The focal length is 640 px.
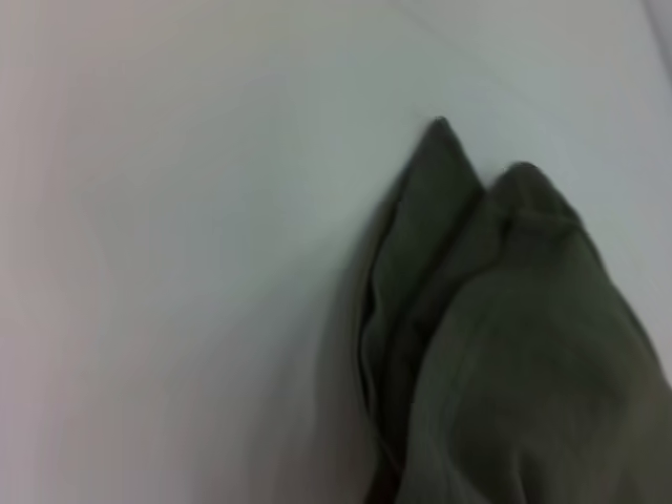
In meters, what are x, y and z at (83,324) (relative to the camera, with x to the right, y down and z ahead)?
(-0.066, 0.019, 0.174)

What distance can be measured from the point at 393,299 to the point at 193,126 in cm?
11.1

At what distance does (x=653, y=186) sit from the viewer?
64.5cm

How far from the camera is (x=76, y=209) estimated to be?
0.18 metres

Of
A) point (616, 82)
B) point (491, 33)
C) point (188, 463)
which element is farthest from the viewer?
point (616, 82)

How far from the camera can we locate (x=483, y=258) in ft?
1.12

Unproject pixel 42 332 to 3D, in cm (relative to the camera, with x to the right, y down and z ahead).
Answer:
(-7.4, 2.0, 16.6)

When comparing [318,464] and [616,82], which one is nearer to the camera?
[318,464]

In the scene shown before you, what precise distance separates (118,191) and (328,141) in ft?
0.36

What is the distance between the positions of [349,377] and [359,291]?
0.124ft

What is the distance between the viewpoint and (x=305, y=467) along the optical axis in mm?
210

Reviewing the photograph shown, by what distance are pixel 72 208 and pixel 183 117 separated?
5.9 cm

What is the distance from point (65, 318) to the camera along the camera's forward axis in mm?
172

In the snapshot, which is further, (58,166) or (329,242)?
(329,242)

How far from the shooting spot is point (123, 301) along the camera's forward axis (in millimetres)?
185

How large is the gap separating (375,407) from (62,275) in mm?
126

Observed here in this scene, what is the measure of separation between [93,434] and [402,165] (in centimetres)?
20.4

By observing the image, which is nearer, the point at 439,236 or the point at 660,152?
the point at 439,236

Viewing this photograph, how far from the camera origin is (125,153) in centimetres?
20.4

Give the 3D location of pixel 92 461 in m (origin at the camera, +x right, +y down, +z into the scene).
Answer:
(-0.060, 0.052, 0.164)

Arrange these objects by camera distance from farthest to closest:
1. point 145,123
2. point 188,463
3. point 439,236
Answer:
1. point 439,236
2. point 145,123
3. point 188,463

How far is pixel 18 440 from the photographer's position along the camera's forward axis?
0.15 meters

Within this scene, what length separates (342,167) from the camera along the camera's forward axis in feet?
0.93
